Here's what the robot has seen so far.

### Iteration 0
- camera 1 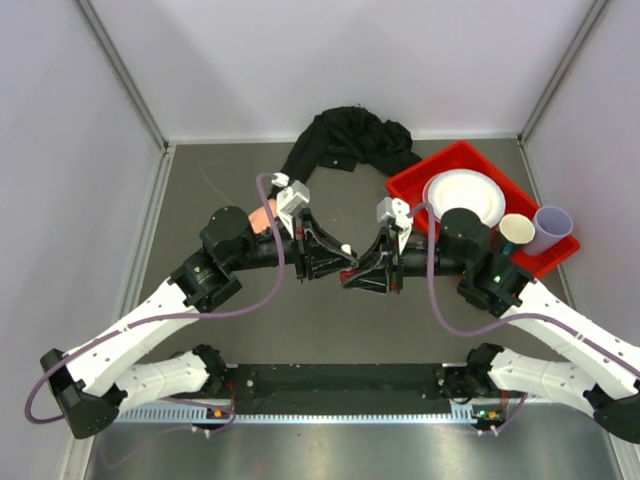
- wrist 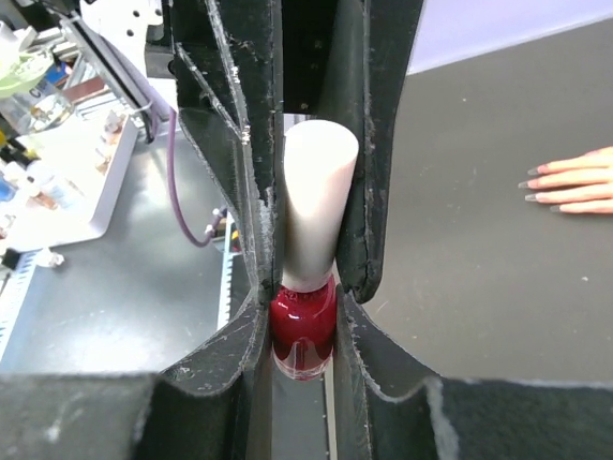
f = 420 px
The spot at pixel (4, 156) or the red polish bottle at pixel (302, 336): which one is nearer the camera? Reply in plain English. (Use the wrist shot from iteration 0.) The red polish bottle at pixel (302, 336) sits closer.
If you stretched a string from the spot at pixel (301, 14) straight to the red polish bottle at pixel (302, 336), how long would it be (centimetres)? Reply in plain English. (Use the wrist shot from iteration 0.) roughly 9.1 centimeters

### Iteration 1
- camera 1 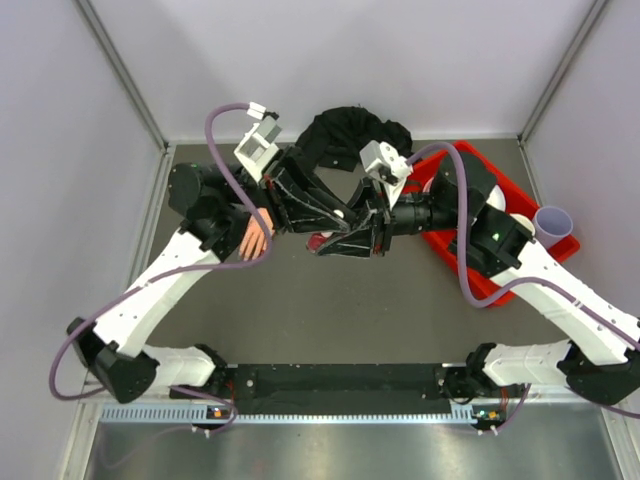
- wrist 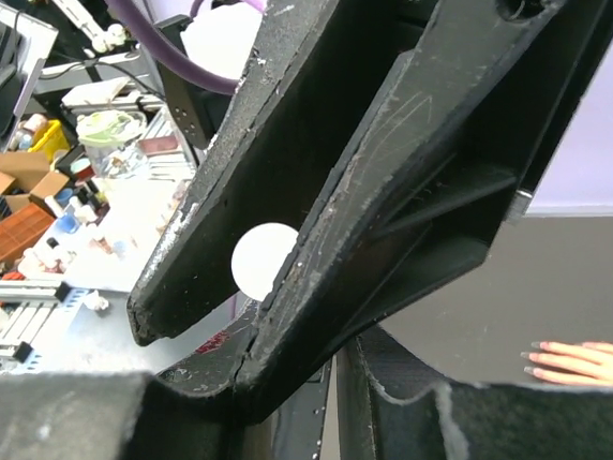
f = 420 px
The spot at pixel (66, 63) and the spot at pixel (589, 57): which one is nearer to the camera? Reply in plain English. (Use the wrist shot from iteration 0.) I'd say the spot at pixel (589, 57).
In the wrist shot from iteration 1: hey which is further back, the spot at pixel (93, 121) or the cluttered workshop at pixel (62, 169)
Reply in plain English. Farther: the cluttered workshop at pixel (62, 169)
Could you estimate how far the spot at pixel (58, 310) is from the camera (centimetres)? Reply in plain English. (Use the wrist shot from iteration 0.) 62.0 centimeters, roughly.
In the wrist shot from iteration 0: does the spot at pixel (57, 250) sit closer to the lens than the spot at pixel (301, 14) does No
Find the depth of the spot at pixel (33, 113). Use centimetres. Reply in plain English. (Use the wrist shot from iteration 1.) Around 266.1 centimeters.
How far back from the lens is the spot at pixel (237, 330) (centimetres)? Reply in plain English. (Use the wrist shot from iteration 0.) Maybe 10.1 centimeters.
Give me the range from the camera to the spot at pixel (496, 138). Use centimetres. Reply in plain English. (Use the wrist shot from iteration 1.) About 9.4 centimeters.
